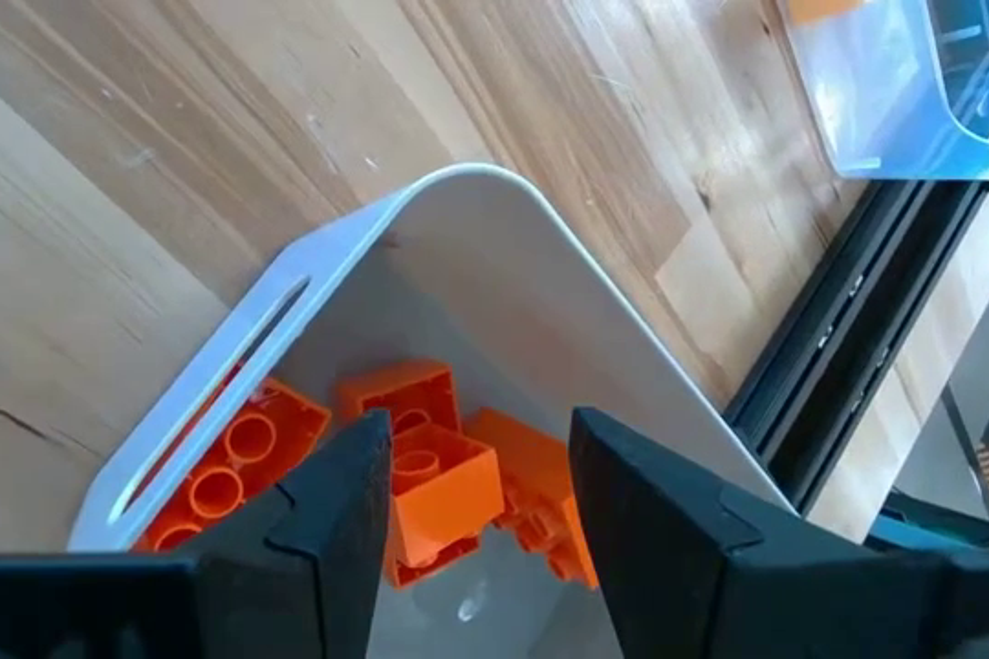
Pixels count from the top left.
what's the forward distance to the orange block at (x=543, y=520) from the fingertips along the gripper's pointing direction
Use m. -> 0.039 m from the fingertips.
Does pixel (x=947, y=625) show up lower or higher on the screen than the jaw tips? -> Pixel (x=947, y=625) is lower in the picture.
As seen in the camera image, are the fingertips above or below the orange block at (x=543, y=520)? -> In the camera image, the fingertips are above the orange block at (x=543, y=520).
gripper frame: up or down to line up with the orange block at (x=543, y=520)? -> Shift down.
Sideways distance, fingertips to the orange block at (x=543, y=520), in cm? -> I'd say 2.0 cm to the right.
